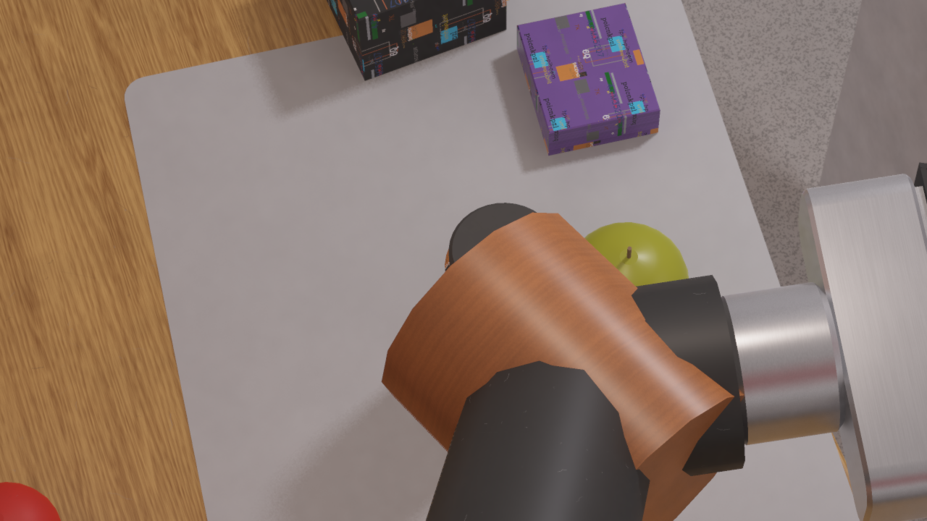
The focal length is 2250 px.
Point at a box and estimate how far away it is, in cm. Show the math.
Pixel: (587, 79)
Endpoints: (574, 13), (602, 144)
Size in pixels = sqrt((602 - 574)^2 + (144 - 13)^2) = 134 px
Physical size ≈ 8.9 cm
Depth = focal length * physical size / size in pixels = 2250 * 8.9 / 134 = 149.4 cm
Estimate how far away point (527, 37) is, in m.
1.433
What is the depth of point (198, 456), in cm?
133.0
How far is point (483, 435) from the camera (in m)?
0.888
